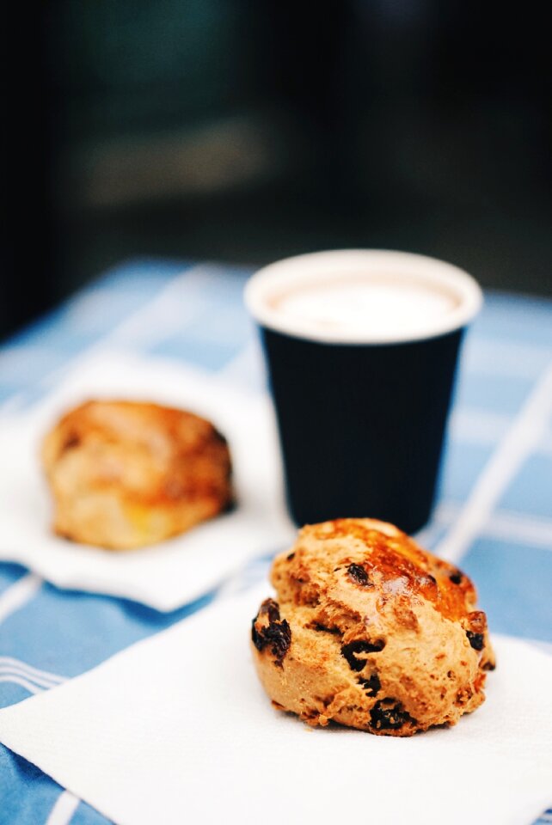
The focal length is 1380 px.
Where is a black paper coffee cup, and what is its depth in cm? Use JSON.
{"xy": [362, 376], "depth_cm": 44.1}
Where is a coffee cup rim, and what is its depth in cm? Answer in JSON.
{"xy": [361, 266], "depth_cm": 49.0}
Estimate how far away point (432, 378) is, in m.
0.446
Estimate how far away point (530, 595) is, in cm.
43.3
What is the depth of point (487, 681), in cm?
38.2
